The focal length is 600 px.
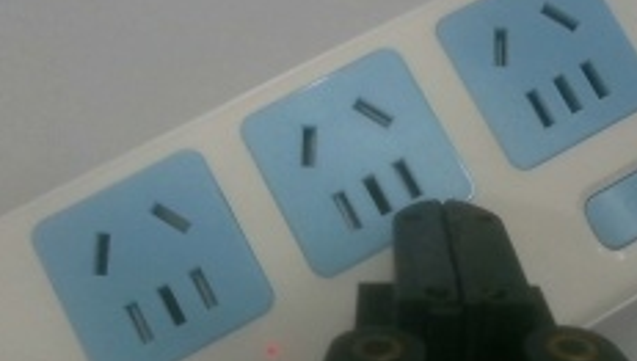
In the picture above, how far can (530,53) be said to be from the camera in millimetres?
116

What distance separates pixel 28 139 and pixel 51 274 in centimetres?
5.1

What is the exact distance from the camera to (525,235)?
0.356ft

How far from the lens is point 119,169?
0.383 ft

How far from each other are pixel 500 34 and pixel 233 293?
0.07 meters

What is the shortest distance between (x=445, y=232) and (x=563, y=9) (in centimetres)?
6.1

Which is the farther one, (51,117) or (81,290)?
(51,117)

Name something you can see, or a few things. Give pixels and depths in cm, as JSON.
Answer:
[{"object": "switch", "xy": [630, 205], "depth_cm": 10.8}]

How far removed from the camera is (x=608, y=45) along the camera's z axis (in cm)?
11.5

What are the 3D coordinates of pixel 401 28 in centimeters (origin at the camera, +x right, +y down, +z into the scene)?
(1.7, -3.0, 11.9)

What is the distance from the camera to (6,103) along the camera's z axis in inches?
6.05

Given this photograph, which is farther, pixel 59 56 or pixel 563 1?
pixel 59 56

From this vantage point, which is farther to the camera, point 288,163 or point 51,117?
point 51,117

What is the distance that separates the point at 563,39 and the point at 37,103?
0.12 metres

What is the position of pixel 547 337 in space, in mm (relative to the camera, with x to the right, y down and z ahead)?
(28, 19, 69)

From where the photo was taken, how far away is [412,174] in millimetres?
112

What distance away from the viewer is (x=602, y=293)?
0.347ft

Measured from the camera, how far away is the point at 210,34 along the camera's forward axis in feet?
0.51
